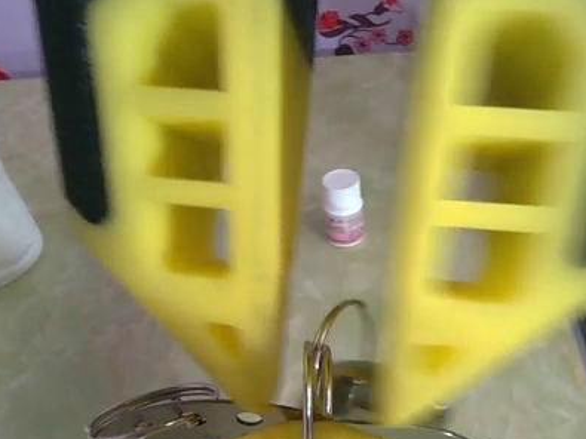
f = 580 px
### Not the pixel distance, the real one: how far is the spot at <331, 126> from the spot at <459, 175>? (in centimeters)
approximately 49.4 cm

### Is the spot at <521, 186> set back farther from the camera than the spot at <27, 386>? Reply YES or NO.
NO

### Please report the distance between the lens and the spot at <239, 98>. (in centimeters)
approximately 6.7 cm

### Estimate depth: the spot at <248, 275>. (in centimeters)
approximately 7.5 cm

